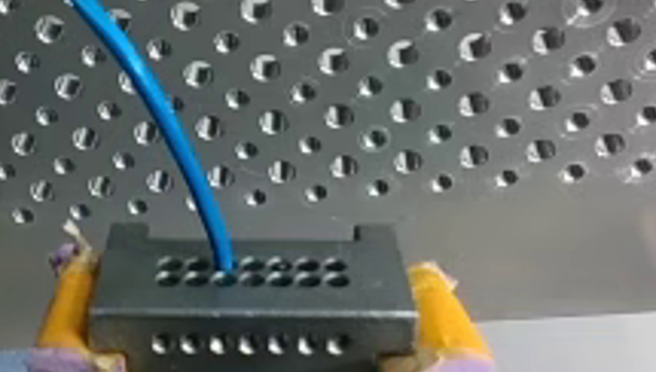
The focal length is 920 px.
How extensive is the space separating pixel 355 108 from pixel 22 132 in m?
0.104

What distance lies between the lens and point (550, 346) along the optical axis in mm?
442

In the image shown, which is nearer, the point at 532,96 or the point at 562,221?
the point at 532,96

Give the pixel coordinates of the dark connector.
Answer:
(248,291)

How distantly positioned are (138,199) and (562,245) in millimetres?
143

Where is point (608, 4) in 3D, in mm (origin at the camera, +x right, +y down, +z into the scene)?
(76, -50, 258)

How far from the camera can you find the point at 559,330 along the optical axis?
1.423 feet

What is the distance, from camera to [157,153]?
288 millimetres

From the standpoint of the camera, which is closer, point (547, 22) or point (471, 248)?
point (547, 22)

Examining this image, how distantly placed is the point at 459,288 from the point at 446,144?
2.57 inches

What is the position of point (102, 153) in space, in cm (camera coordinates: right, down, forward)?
(-7.2, -1.0, 28.7)

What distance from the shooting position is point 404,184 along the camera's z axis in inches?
11.75

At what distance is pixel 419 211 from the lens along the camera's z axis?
1.005 feet

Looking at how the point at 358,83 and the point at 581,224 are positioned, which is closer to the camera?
the point at 358,83

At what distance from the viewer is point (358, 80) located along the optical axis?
272mm

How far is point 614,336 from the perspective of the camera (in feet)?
1.442

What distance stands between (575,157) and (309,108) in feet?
0.275

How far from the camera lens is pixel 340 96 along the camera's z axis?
0.901 feet
